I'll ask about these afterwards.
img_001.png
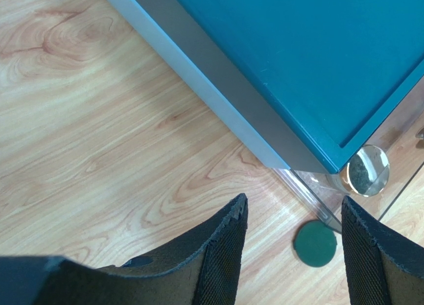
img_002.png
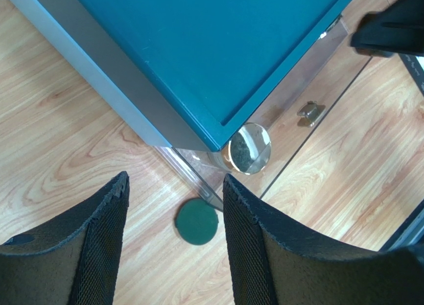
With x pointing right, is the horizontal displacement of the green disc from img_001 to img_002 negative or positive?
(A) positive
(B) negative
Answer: (B)
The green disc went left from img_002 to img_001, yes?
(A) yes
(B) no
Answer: (B)
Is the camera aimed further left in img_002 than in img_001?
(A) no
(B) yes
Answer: (A)
